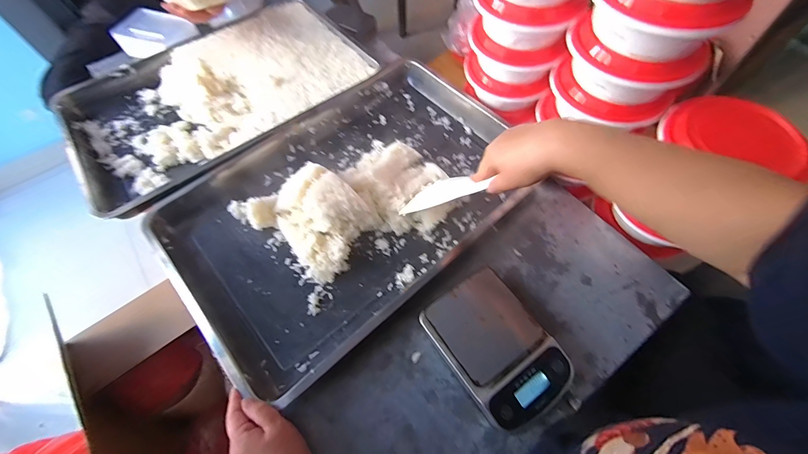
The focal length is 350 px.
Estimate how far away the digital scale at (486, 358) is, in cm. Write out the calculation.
Edge pixels: (456, 286), (545, 412)
True size ≈ 21.2 cm
Size in the image = √((545 - 456)² + (412 - 286)²) = 154 px
Distance from the camera = focal length · true size / size in the image = 350 · 21.2 / 154 = 48.2 cm
